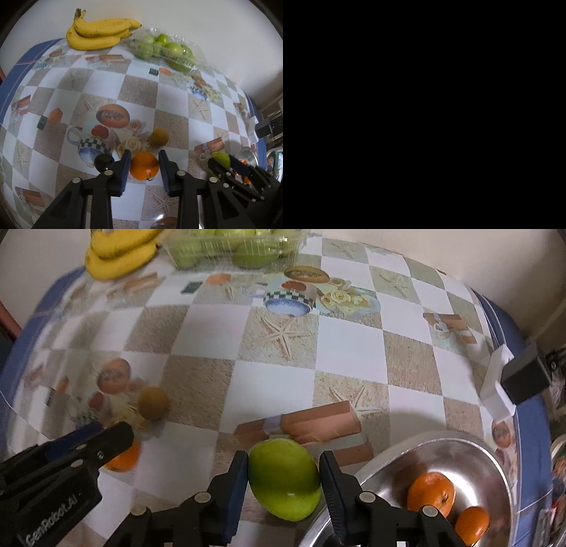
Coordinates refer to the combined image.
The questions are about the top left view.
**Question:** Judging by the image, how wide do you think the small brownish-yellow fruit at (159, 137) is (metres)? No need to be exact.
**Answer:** 0.03 m.

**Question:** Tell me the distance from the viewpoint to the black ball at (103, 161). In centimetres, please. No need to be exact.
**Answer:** 12 cm.

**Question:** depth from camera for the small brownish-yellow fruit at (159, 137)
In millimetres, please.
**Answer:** 148 mm.

